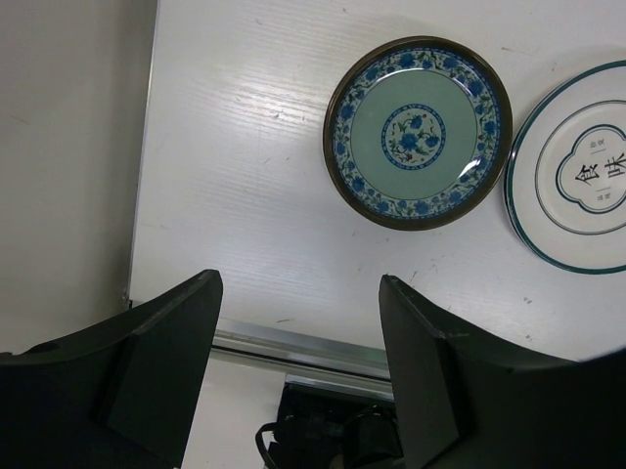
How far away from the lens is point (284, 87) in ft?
1.077

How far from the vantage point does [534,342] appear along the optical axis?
389mm

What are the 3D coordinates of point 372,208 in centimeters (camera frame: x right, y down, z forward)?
(5.0, -2.5, 32.6)

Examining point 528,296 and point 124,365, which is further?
point 528,296

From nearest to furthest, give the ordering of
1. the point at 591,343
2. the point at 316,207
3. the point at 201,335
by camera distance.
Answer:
the point at 201,335 < the point at 316,207 < the point at 591,343

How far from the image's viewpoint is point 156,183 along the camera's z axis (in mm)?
350

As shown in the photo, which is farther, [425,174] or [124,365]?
[425,174]

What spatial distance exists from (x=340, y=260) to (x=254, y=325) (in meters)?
0.110

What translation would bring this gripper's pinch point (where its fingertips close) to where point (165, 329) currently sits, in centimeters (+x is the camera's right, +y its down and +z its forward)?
(-3.1, 0.7, -5.2)

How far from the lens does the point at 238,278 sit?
373 mm

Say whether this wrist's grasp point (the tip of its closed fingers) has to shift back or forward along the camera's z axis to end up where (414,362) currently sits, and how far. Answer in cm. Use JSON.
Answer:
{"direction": "back", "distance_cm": 5.3}

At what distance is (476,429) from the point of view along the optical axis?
0.203ft

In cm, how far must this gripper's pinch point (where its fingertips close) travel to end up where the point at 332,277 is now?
22.5

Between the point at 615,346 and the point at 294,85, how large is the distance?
1.345ft

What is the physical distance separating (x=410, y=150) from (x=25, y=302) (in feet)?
1.300

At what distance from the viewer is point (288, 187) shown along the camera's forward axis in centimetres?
35.0

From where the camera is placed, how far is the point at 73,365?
61mm

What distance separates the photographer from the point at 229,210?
0.356 m

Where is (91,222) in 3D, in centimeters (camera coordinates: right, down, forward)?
(-20.9, -1.5, 36.0)

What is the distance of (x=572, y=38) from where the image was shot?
31.6 centimetres

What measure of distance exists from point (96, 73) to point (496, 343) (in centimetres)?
37.2

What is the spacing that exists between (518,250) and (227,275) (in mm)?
280

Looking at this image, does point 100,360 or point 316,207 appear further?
point 316,207

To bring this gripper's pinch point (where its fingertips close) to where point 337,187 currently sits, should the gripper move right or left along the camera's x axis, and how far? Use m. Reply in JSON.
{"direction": "right", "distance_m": 0.026}

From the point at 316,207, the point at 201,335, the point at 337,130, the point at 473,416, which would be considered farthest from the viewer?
the point at 316,207

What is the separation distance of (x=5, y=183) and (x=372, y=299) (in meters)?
0.361

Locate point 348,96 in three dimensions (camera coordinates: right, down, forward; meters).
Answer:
(0.028, -0.111, 0.299)
